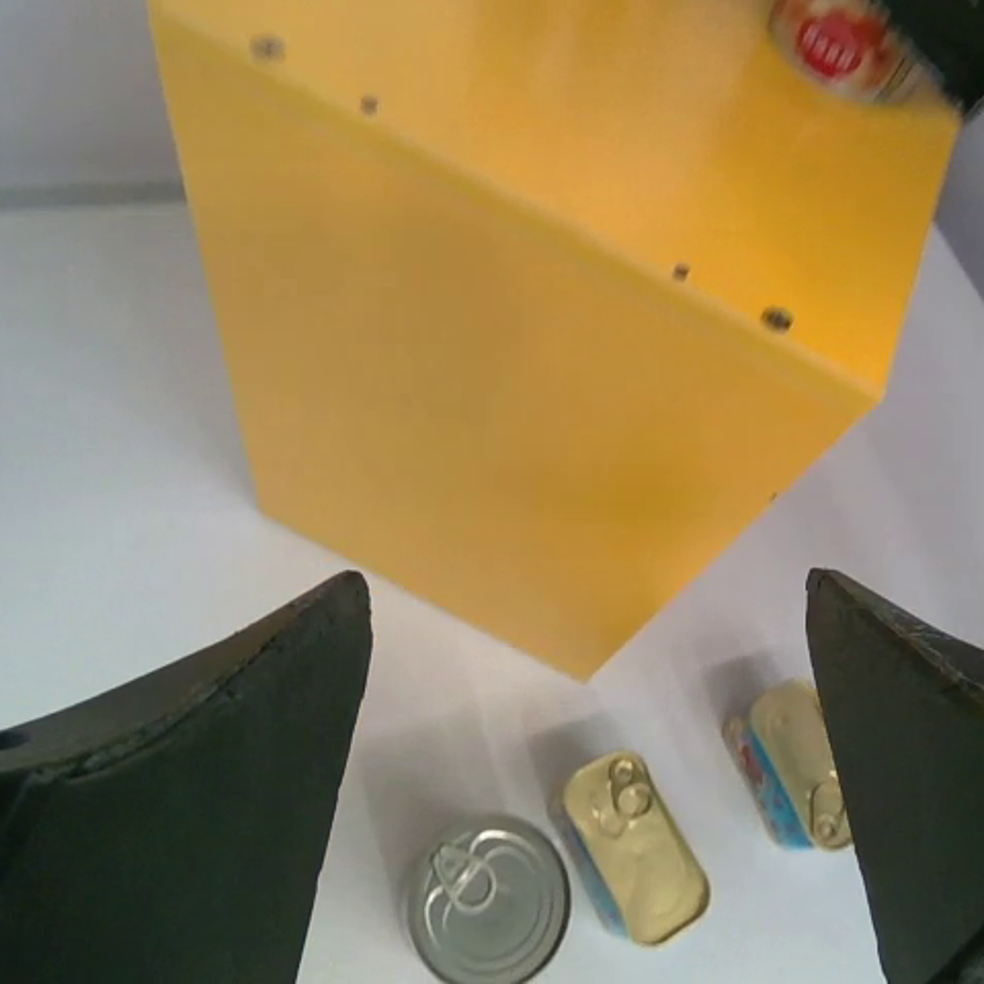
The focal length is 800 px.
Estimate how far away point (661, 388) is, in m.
0.266
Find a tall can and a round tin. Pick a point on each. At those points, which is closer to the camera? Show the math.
Tall can: pixel (841, 42), depth ≈ 28.3 cm
Round tin: pixel (490, 886), depth ≈ 36.5 cm
Depths: 28.3 < 36.5
Closer: tall can
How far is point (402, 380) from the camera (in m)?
0.324
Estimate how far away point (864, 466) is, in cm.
68.1
